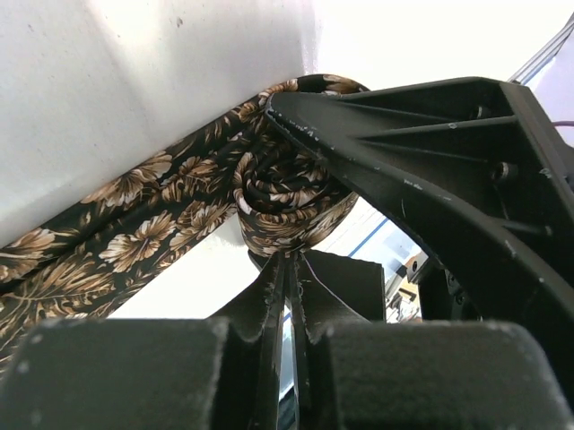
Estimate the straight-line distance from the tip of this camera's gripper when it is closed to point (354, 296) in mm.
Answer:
49

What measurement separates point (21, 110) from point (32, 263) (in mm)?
44

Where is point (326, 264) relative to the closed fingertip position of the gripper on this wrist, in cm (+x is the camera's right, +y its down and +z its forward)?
(2.1, 1.0, 3.4)

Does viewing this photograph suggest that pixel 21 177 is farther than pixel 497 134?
No

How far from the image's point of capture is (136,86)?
92 millimetres

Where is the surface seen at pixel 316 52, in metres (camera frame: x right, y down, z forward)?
(0.011, -0.063, 0.137)

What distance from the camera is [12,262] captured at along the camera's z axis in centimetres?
9.2

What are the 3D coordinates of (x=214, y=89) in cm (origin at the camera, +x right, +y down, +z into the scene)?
(-2.4, -3.9, 11.1)

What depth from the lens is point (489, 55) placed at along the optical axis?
31.6 centimetres

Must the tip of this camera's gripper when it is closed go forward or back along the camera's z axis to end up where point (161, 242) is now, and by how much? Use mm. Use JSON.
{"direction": "back", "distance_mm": 24}

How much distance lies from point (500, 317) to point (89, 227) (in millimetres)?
113

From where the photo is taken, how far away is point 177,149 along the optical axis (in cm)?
11.2

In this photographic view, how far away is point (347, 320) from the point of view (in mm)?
79

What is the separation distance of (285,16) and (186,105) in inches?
1.76

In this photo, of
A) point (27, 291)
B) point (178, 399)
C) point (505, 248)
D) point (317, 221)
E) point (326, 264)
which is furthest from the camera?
point (326, 264)

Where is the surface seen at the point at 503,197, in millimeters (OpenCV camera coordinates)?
(61, -4, 98)

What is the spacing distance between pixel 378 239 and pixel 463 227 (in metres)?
0.386

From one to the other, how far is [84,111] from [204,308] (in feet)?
0.496

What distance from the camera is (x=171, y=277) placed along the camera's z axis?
16.4cm

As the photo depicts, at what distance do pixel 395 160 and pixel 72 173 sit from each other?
90 millimetres

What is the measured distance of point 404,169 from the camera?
0.101 meters

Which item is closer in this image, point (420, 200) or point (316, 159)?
point (420, 200)

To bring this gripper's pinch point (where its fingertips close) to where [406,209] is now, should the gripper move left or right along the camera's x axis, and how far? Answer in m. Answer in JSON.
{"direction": "right", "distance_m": 0.033}

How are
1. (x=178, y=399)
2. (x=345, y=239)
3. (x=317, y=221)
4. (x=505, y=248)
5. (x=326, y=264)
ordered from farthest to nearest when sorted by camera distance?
(x=345, y=239)
(x=326, y=264)
(x=317, y=221)
(x=505, y=248)
(x=178, y=399)

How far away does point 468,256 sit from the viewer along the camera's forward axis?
0.084 meters

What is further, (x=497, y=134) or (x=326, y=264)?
(x=326, y=264)

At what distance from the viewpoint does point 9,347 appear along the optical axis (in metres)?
0.101
